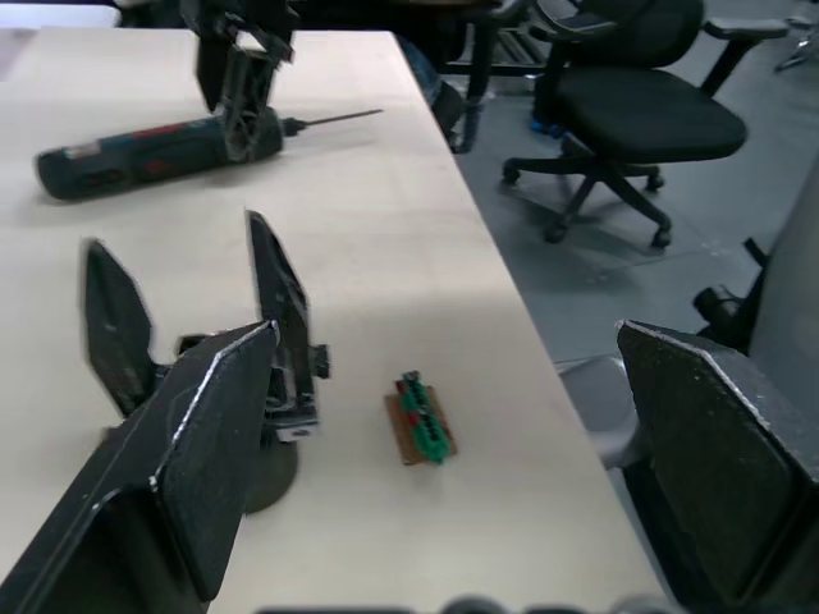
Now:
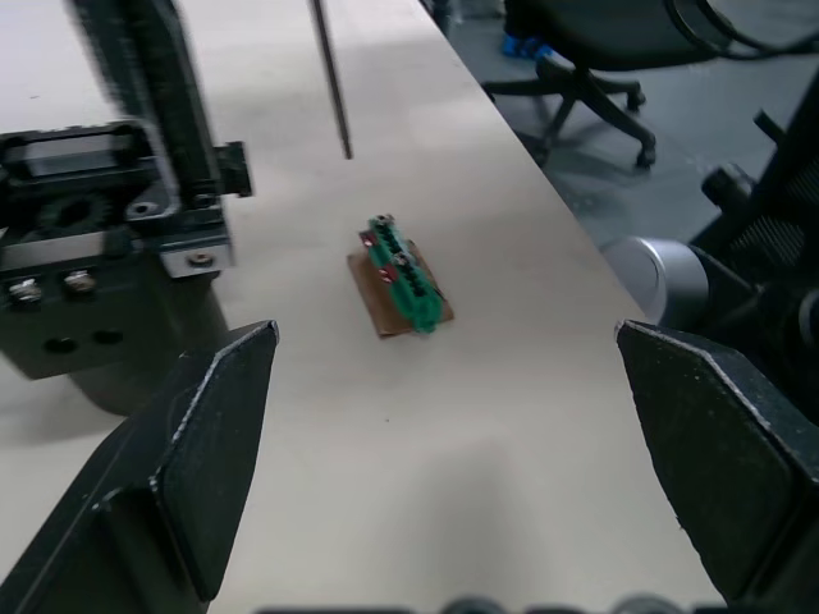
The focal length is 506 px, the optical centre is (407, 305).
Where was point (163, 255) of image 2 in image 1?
[277, 430]
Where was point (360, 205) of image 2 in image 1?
[397, 355]
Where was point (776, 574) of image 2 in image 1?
on the gripper
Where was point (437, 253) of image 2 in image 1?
[449, 397]
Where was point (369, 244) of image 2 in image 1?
[400, 392]
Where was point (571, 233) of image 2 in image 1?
[552, 386]
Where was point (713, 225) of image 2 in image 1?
[702, 336]
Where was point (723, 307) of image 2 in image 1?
hidden
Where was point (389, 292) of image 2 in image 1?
[412, 432]
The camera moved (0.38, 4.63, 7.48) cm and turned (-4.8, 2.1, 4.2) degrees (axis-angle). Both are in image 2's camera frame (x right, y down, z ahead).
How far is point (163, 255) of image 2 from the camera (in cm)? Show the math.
Same point in image 1: (277, 430)
Lens distortion: small
Corrected for the turn = (277, 430) rotated by (4.8, -2.1, -4.2) degrees = (267, 397)
Disparity in y = 397 - 255 = 142 px
Pixels from centre = 397 - 305 = 92 px
Depth = (focal length · move down - pixels from centre · move ahead) / disparity = (506 · 4.63 - 92 · 7.48) / 142 = (2342.78 - 688.16) / 142 = 1654.62 / 142 = 11.7 cm
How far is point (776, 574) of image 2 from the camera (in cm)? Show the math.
Same point in image 1: it moves with the camera, so can't triangulate
Depth by eye ≈ 6.2 cm
